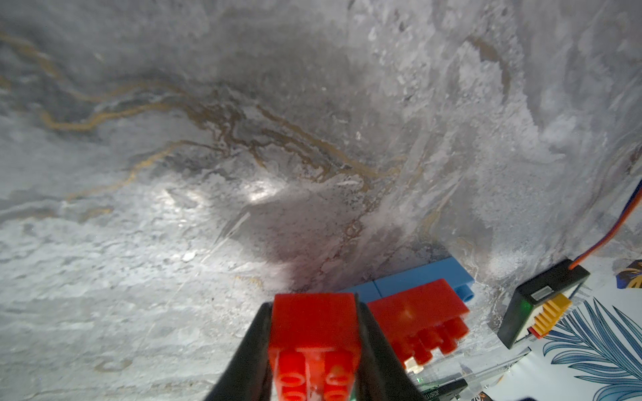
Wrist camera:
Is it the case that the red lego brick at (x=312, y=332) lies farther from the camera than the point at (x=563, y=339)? no
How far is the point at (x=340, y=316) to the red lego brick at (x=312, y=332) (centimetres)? 1 centimetre
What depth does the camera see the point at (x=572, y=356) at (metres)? 0.45 metres
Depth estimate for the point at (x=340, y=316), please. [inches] 3 inches
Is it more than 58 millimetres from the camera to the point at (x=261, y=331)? yes
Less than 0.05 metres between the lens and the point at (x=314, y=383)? no
